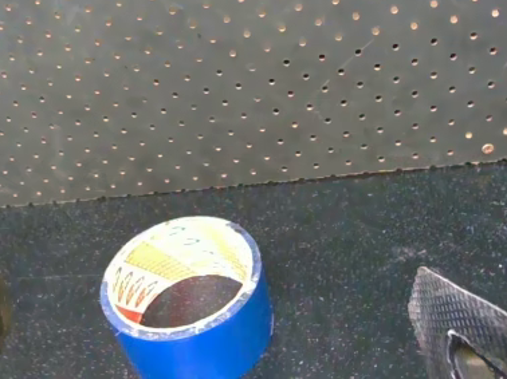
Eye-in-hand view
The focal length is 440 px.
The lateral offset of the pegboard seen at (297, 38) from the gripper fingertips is 5.9 cm to the right.
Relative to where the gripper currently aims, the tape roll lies 2.0 cm to the left and 15.1 cm down.
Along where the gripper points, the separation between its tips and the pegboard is 24.4 cm.
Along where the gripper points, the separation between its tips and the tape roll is 13.1 cm.
